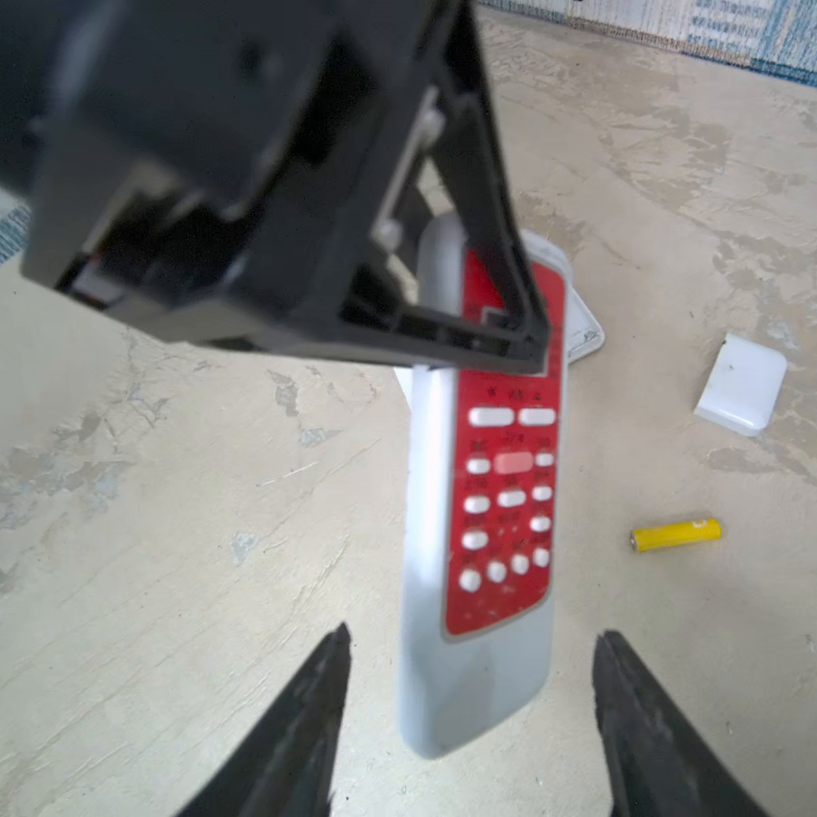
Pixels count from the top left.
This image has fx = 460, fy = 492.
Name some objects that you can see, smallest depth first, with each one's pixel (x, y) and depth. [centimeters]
- yellow battery: [642, 540], 23.1 cm
- white device: [741, 391], 25.8 cm

